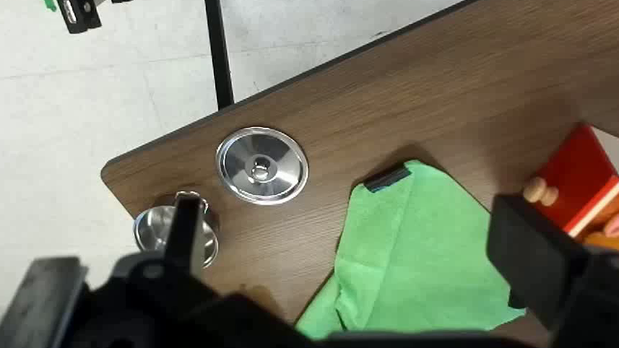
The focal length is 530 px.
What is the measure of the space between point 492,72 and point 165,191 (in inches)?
14.45

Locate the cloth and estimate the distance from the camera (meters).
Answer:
[425, 250], 0.606 meters

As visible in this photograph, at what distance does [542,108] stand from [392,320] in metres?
0.319

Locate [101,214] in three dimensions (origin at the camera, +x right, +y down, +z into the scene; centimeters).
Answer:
(-64.7, 12.5, 160.1)

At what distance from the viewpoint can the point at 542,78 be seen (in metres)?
0.479

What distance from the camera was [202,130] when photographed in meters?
0.549

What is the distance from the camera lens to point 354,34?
1.179m

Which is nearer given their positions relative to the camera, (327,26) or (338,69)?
(338,69)

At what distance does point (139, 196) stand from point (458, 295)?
0.390m

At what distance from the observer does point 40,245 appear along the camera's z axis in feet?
5.636

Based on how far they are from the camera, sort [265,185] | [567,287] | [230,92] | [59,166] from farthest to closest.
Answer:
[59,166]
[230,92]
[265,185]
[567,287]

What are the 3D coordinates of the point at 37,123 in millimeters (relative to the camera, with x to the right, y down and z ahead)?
(-764, -143, 1421)

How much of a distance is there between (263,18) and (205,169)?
0.690 meters

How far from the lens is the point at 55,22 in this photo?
1238 millimetres

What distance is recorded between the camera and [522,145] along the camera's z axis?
0.518m

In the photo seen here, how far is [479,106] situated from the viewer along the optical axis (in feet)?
1.643

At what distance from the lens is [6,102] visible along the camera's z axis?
139.4cm

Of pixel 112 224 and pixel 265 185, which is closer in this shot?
pixel 265 185
